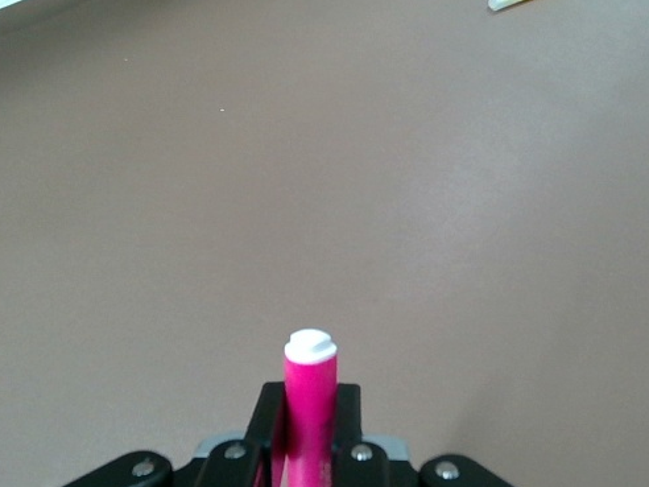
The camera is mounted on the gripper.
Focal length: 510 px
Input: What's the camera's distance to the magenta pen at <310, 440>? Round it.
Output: 15 cm.
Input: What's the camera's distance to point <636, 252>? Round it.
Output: 38 cm.
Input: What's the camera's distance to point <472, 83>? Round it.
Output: 48 cm.
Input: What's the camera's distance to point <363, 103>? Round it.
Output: 48 cm.
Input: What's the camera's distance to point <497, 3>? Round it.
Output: 55 cm.
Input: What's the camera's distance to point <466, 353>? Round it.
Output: 34 cm.
